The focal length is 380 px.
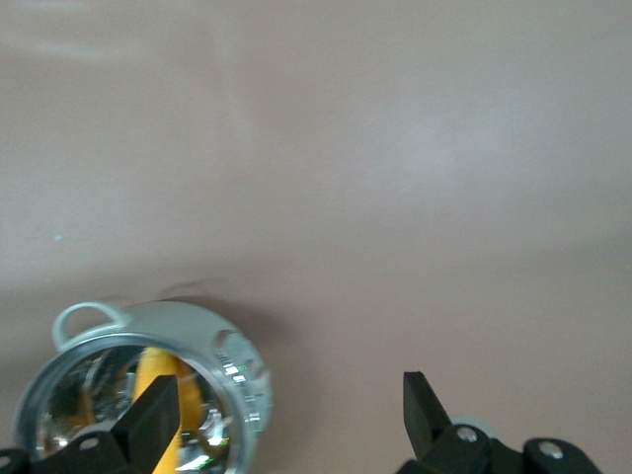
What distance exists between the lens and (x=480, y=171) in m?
0.496

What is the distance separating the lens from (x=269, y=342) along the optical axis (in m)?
0.515

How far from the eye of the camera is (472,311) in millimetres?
513

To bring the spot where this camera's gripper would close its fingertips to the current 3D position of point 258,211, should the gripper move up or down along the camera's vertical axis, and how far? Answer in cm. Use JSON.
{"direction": "up", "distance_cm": 9.5}

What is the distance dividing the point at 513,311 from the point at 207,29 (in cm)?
54.3

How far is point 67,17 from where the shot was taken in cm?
47.5

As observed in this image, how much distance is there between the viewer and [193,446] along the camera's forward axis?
1.457 feet

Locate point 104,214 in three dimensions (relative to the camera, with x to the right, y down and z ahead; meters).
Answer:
(-0.281, -0.031, 0.498)

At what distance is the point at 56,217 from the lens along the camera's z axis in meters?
0.498

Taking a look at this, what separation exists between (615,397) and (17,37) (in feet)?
3.026

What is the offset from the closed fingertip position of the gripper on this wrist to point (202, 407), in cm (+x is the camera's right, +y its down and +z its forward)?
(-12.5, 13.8, 28.2)

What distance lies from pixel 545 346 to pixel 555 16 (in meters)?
0.429

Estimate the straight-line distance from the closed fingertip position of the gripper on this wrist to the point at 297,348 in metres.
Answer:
0.364

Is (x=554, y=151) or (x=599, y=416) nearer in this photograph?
(x=554, y=151)

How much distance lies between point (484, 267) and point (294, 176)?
0.278m

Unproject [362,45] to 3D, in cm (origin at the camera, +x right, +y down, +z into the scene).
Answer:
(5.6, -24.3, 48.0)

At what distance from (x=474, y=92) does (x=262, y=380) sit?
1.454ft

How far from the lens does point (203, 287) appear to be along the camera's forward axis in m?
0.508

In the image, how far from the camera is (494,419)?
52.7 cm

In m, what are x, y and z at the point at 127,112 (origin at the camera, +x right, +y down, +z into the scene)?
(-0.244, -0.162, 0.486)

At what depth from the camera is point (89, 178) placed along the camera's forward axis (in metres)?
0.494

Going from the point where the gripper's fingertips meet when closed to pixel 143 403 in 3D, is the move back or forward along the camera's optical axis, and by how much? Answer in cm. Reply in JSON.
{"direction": "back", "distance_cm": 4.0}

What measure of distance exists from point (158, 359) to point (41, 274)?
0.723 ft
